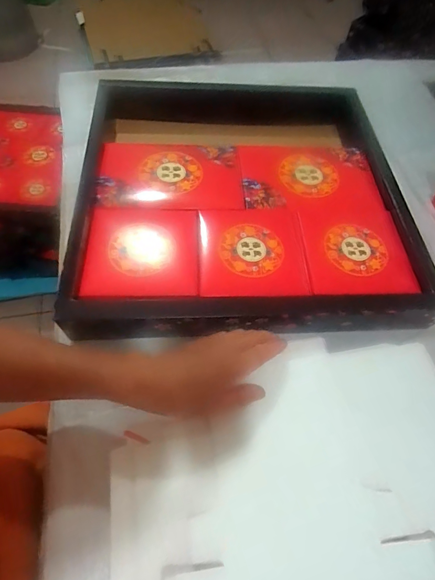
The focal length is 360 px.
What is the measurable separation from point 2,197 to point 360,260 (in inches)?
37.44

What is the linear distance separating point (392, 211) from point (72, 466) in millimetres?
512

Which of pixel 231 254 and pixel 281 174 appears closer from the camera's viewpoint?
pixel 231 254

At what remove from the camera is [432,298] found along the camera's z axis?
0.398m

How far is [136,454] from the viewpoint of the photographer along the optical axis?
1.055 ft

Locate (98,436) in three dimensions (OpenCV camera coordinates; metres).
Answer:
(-0.121, 0.149, 0.361)

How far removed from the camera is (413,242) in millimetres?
504

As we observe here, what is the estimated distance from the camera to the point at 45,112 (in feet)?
3.819

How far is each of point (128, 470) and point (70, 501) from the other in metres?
0.072

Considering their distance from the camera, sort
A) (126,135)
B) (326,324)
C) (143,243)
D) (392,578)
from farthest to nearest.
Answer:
(126,135), (143,243), (326,324), (392,578)

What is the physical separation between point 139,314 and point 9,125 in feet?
3.524

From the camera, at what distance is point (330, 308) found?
0.384 meters

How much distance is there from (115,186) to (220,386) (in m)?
0.314

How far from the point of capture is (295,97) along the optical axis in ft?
2.011

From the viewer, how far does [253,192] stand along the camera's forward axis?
1.612 ft

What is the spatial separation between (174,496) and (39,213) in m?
0.832

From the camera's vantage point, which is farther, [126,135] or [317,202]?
[126,135]

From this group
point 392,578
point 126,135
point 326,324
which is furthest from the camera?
point 126,135

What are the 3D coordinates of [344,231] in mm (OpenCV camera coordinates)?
(163, -75, 459)

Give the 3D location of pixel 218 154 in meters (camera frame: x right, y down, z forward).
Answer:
(0.001, -0.199, 0.522)

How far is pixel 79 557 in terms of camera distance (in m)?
0.313

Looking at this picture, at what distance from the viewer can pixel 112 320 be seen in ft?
1.224

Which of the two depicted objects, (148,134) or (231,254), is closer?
(231,254)
